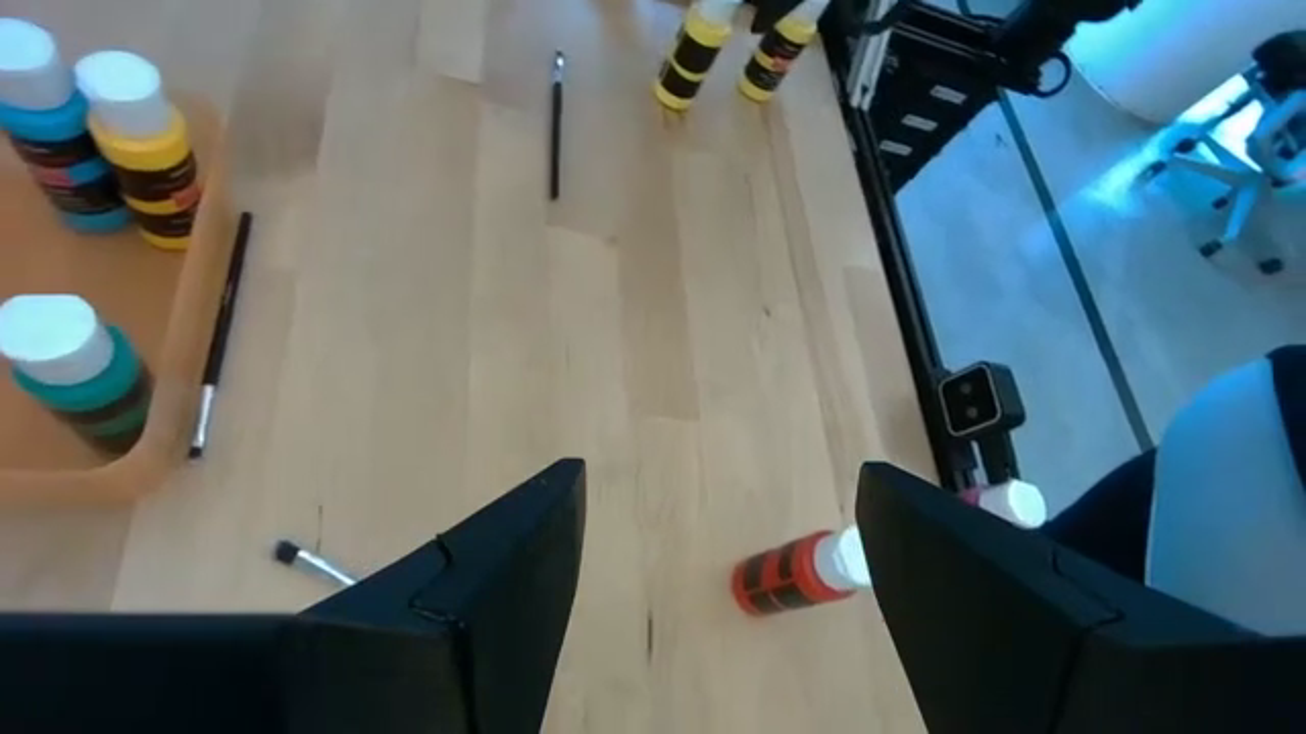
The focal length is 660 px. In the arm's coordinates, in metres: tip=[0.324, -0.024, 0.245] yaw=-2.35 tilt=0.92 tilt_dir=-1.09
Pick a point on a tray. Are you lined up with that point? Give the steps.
Tray: pixel (152, 288)
Spot straight below the gripper: (486, 654)
Gap right in the picture ≈ -0.188 m
Gap up in the picture ≈ 0.160 m
Picture right, in the arm's axes = (cos(yaw), sin(yaw)) = (cos(-2.35), sin(-2.35)) = (-0.703, -0.711)
Picture up, in the arm's axes = (-sin(yaw), cos(yaw)) = (0.711, -0.703)
Move = gap right · picture right + gap up · picture up = -0.188 · (-0.703, -0.711) + 0.160 · (0.711, -0.703) = (0.246, 0.021) m
Goal = tip + move = (0.324, -0.024) + (0.246, 0.021) = (0.570, -0.003) m
Distance to move = √(0.246² + 0.021²) = 0.247 m
Lined up (within 0.02 m)? 0.247 ≥ 0.02, so no
